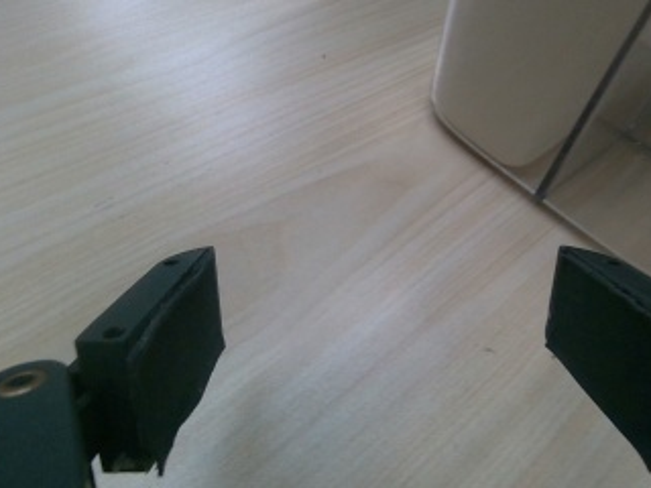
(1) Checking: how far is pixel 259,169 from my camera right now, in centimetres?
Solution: 18.1
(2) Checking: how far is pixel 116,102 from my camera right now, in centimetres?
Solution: 20.4
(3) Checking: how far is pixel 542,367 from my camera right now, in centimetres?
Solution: 13.4
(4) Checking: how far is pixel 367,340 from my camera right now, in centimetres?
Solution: 13.9
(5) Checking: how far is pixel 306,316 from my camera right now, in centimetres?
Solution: 14.4
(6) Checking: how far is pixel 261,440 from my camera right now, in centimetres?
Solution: 12.2
